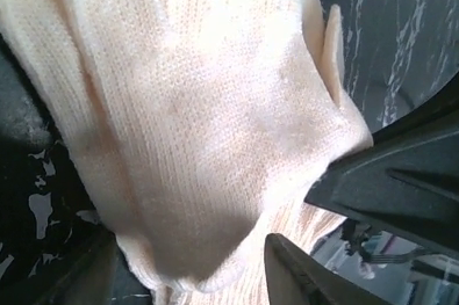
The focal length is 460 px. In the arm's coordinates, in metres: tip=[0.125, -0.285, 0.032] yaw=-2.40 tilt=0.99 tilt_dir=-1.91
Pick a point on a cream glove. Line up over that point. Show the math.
Cream glove: at (146, 16)
Spot straight below the gripper: (188, 243)
Error right in the picture ≈ -0.007 m
Error up in the picture ≈ 0.070 m
Picture right, in the arm's axes = (cos(yaw), sin(yaw)) = (cos(-2.40), sin(-2.40)) = (-0.737, -0.675)
Picture up, in the arm's axes = (-sin(yaw), cos(yaw)) = (0.675, -0.737)
Move = error right × picture right + error up × picture up = -0.007 × (-0.737, -0.675) + 0.070 × (0.675, -0.737) = (0.052, -0.047) m
Target = tip + move = (0.125, -0.285) + (0.052, -0.047) = (0.177, -0.332) m
Length of the move = √(0.052² + (-0.047)²) = 0.070 m
Lined up to begin with (within 0.02 m)? 0.070 ≥ 0.02, so no
